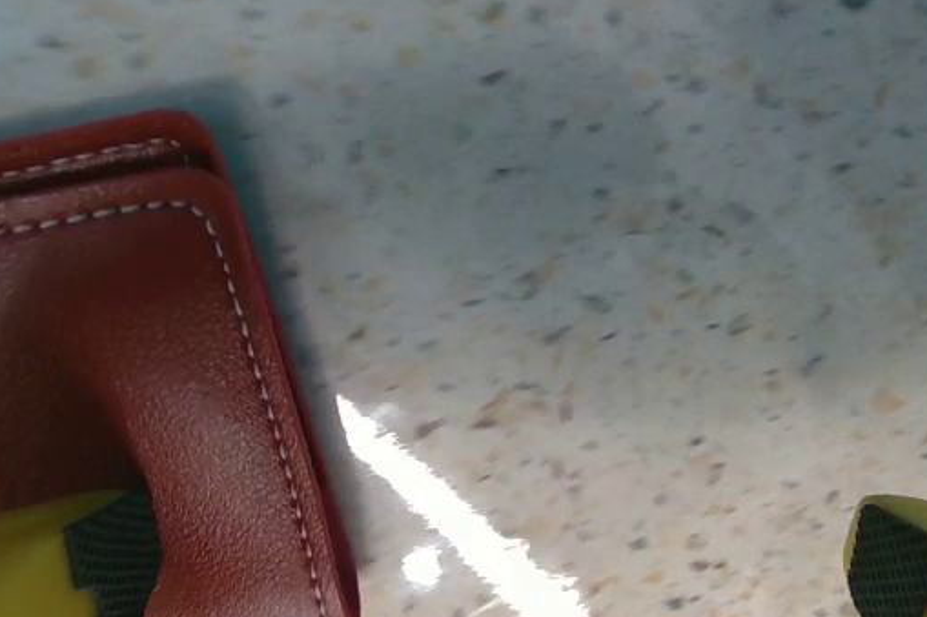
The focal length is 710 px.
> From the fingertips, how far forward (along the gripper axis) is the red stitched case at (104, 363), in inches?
0.3 inches
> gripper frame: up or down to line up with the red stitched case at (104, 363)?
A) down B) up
B
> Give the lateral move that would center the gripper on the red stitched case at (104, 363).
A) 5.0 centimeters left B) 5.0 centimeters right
A
